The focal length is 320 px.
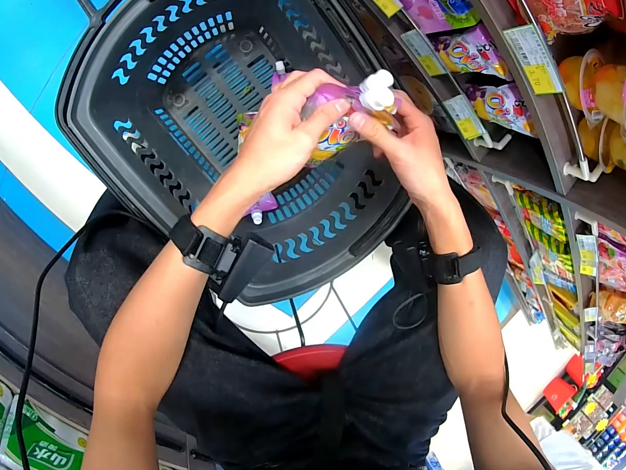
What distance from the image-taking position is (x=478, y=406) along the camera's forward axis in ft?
0.934

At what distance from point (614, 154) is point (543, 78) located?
0.489ft

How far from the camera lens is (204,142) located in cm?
65.7

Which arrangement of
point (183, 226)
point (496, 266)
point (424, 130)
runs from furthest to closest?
1. point (496, 266)
2. point (424, 130)
3. point (183, 226)

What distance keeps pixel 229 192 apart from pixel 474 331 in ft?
0.960

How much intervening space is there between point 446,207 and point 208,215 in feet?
0.735

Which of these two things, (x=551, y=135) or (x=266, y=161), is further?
(x=551, y=135)

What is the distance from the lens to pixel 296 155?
10.11 inches

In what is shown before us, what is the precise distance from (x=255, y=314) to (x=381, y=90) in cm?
85.6

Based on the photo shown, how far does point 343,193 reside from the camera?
576 millimetres

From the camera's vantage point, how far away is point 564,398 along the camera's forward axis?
212.1 cm

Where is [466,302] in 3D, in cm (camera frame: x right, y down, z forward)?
(16.5, 7.4, 30.9)

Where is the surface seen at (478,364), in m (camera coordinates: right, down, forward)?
(0.190, 0.153, 0.308)

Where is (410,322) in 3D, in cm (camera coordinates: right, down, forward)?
(13.6, 12.4, 41.8)

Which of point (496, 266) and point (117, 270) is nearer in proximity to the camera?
point (117, 270)

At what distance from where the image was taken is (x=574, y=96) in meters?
0.239

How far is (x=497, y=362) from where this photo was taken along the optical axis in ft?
1.004

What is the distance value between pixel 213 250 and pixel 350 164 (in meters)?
0.410

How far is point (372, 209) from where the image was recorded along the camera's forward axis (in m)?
0.498

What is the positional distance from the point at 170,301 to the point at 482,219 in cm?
38.0

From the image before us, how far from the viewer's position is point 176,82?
0.584 m

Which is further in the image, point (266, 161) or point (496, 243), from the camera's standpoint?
point (496, 243)

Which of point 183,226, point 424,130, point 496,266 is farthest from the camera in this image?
point 496,266
